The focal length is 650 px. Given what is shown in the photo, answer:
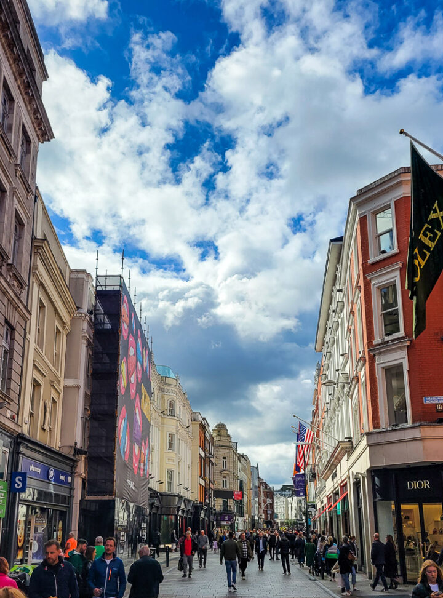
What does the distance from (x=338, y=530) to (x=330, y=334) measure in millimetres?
12125

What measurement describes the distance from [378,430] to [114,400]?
14.6 metres

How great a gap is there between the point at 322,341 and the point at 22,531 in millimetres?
38063

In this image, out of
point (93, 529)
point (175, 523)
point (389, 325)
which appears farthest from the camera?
point (175, 523)

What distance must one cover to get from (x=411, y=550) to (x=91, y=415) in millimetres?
16723

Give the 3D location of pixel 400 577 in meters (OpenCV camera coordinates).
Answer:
(5.96, 9.26, 21.47)

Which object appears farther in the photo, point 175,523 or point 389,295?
point 175,523

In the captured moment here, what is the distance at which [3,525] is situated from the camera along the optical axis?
1837cm

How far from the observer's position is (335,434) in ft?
136

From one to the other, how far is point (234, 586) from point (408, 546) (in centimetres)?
596

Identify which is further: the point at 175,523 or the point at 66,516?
the point at 175,523

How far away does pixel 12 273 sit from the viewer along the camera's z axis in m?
19.0

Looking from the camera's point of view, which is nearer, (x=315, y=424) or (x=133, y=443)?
(x=133, y=443)

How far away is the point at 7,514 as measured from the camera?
60.2 ft

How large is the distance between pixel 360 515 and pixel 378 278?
424 inches

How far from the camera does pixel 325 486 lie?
54.3 meters

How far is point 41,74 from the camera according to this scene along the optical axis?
2313cm

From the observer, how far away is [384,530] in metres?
22.9

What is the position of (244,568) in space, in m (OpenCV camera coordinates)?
(0.93, 10.87, 26.04)

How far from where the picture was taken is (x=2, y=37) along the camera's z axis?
59.8 ft

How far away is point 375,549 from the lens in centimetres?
2003

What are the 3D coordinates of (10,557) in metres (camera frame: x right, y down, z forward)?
(-6.00, 7.37, 18.36)

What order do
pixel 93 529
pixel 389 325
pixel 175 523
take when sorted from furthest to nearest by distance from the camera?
pixel 175 523
pixel 93 529
pixel 389 325
